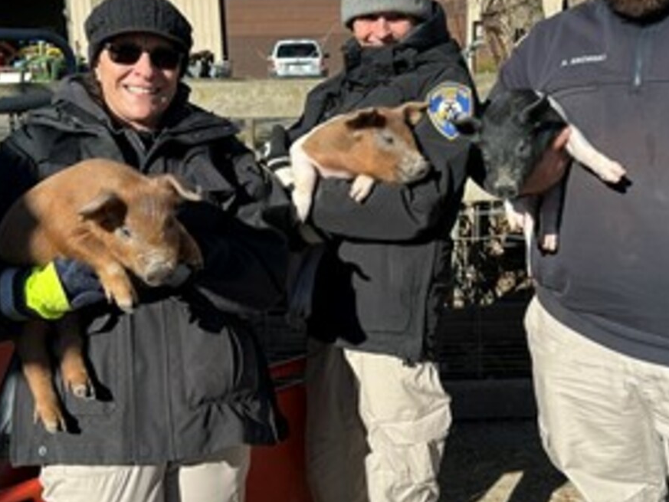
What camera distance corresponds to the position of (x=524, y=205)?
8.62ft

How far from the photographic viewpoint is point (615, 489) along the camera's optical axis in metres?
2.61

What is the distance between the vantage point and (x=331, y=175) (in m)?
2.76

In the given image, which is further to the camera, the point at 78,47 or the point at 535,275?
the point at 78,47

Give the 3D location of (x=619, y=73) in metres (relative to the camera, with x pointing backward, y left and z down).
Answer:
(-2.32, -0.89, -0.55)

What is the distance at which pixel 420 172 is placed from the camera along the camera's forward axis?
2.52 m

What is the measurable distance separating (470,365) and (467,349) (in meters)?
0.10

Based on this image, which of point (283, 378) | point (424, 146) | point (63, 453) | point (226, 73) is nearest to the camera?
point (63, 453)

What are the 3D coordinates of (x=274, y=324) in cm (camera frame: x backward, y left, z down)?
(-453, 35, 43)

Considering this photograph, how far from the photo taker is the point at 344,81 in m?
2.90

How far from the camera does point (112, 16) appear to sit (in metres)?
2.12

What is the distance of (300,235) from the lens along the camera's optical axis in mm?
2743

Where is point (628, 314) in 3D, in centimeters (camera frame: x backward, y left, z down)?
(-236, -91, 19)

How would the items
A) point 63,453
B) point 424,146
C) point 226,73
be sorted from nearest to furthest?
point 63,453
point 424,146
point 226,73

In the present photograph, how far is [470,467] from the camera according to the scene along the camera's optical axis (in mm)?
4062

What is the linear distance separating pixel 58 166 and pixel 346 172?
3.26 feet

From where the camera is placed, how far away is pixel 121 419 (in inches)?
83.4

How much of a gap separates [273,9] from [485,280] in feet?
99.0

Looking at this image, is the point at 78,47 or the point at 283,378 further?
the point at 78,47

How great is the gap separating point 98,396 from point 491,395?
284 centimetres

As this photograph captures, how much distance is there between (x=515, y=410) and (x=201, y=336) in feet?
9.19

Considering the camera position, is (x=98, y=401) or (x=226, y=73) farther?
(x=226, y=73)

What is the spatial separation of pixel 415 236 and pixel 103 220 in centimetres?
100
